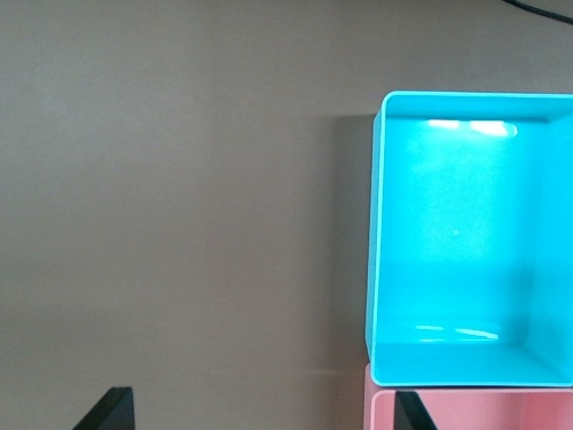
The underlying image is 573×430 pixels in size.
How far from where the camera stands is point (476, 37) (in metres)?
0.545

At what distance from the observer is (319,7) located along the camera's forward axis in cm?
54.5

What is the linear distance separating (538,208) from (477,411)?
28.6 cm

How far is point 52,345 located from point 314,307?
1.167ft

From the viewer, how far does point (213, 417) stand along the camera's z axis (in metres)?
0.596

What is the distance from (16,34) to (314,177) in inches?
15.80

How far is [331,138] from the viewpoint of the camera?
559mm

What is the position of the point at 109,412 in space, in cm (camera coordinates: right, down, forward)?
(-5.3, 5.9, 12.9)

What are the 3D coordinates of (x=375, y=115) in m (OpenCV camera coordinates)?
(0.111, -0.123, 0.556)

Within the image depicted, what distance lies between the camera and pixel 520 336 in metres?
0.580

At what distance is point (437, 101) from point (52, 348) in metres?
0.576

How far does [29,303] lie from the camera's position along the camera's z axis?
0.585 metres

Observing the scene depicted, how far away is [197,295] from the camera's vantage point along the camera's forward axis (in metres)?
0.581

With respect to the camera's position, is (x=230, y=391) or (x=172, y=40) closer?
(x=172, y=40)

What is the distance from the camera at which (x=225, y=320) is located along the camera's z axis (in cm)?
58.3

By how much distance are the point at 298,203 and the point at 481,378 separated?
30.1 cm

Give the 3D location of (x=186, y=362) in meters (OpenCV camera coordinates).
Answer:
(-0.135, 0.199, 0.589)

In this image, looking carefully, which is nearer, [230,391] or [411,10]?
[411,10]

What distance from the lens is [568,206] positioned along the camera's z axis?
51.1cm

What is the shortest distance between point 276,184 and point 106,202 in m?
0.219
